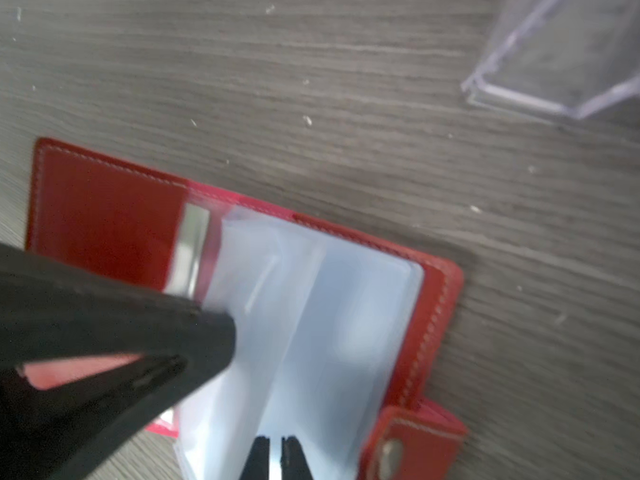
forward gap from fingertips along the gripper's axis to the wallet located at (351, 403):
1.3 centimeters
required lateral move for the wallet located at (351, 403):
Right
